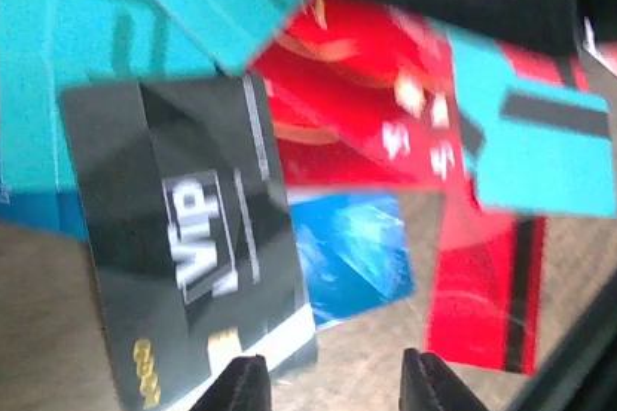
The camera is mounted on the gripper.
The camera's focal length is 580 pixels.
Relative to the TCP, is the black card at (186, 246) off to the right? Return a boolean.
false

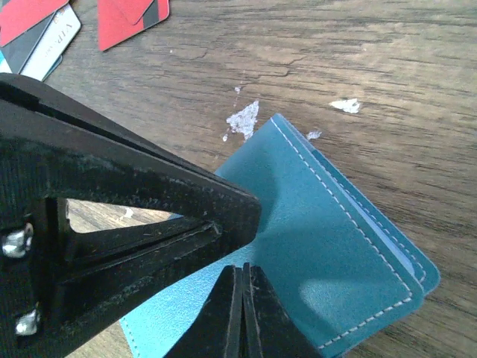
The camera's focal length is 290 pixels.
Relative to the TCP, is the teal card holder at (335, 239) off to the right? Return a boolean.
true

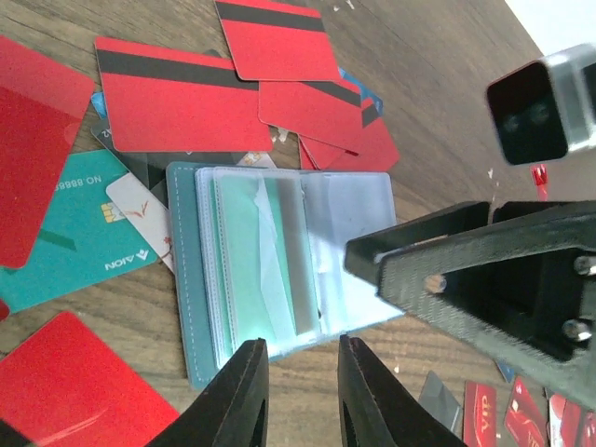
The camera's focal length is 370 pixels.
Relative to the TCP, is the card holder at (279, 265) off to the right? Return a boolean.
false

